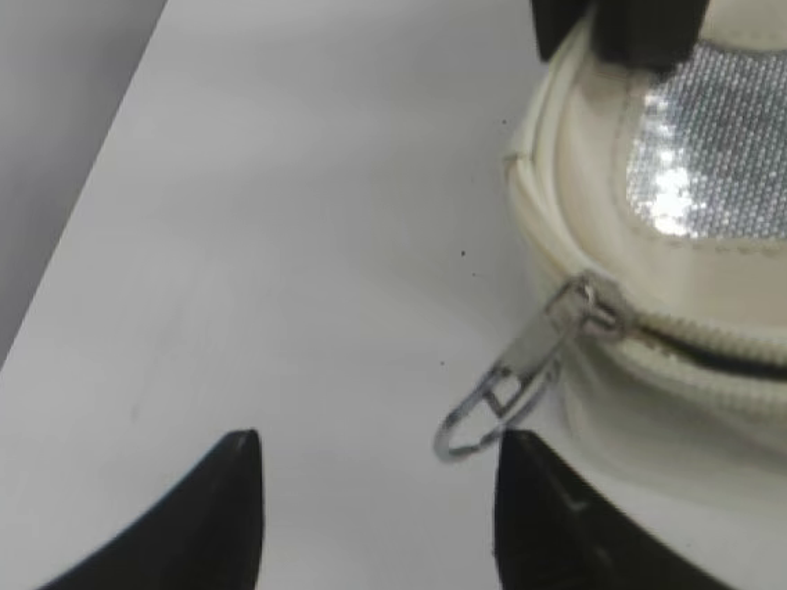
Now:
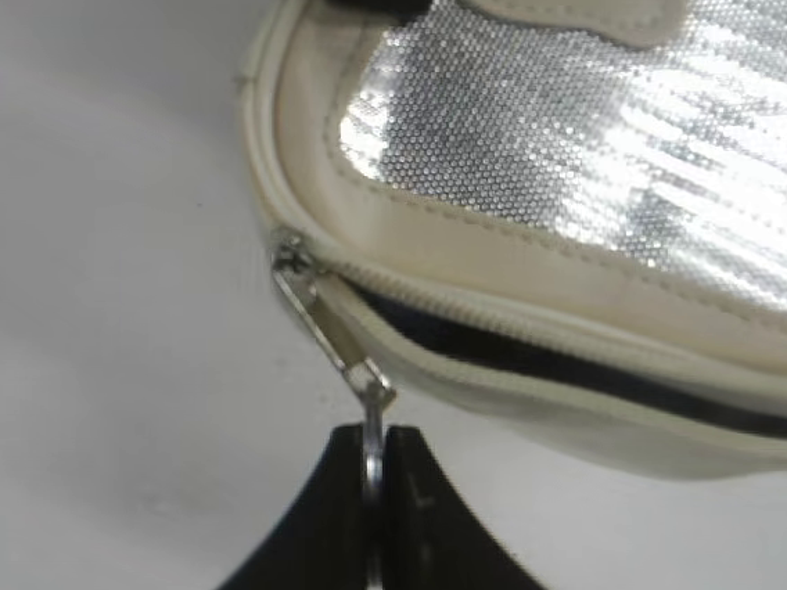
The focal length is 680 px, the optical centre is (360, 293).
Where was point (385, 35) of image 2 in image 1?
[650, 93]
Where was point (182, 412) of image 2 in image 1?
[452, 580]
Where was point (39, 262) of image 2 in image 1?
[291, 439]
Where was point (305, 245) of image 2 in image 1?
[620, 305]
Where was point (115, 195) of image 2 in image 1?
[352, 364]
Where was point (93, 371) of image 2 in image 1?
[355, 544]
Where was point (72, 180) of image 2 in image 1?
[312, 357]
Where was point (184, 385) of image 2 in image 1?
[450, 549]
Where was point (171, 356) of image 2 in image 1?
[430, 518]
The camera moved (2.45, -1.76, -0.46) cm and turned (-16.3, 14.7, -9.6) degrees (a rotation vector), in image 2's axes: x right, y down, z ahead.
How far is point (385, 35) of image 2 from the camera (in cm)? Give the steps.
Match in image 1: (650, 93)
Lens distortion: small
With the camera's turn undone = (650, 93) rotated by (16.3, -14.7, 9.6) degrees = (528, -73)
Parallax in x = 528 - 385 = 143 px
Pixels from centre = 528 - 360 = 168 px
Depth = (focal length · move right - pixels from centre · move ahead) / parallax = (680 · 2.45 - 168 · (-0.46)) / 143 = (1666 - (-77.28)) / 143 = 1743.28 / 143 = 12.2 cm
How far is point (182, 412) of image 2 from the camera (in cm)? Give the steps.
Match in image 1: (452, 580)
Lens distortion: small
With the camera's turn undone = (452, 580) rotated by (16.3, -14.7, 9.6) degrees = (246, 369)
Parallax in x = 246 - 182 = 64 px
Pixels from centre = 246 - 360 = -114 px
Depth = (focal length · move right - pixels from centre · move ahead) / parallax = (680 · 2.45 - (-114) · (-0.46)) / 64 = (1666 - 52.44) / 64 = 1613.56 / 64 = 25.2 cm
